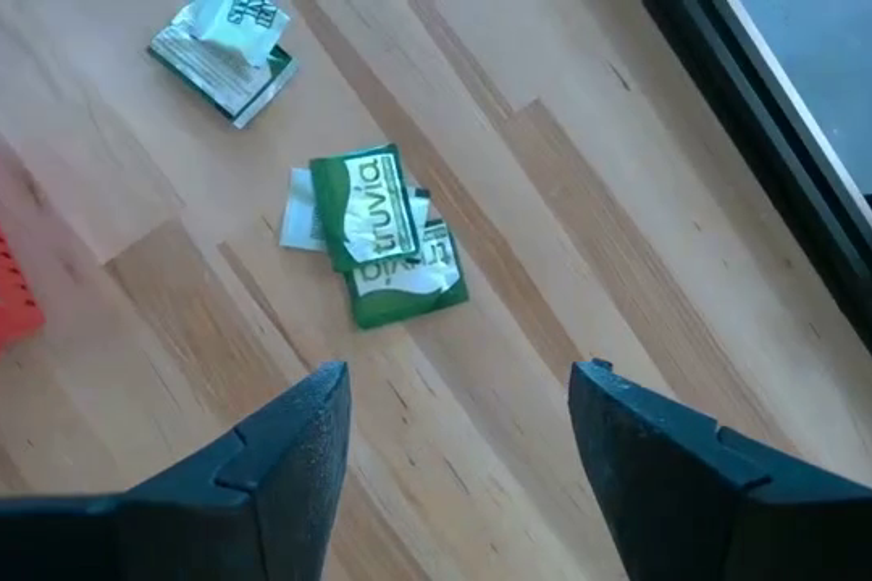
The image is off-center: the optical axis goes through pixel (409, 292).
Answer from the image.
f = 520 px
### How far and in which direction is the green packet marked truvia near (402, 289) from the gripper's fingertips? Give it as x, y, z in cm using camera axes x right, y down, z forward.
(-1.6, -2.0, 12.7)

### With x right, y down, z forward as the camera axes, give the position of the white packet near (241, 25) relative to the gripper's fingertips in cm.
(-8.6, -13.4, 11.5)

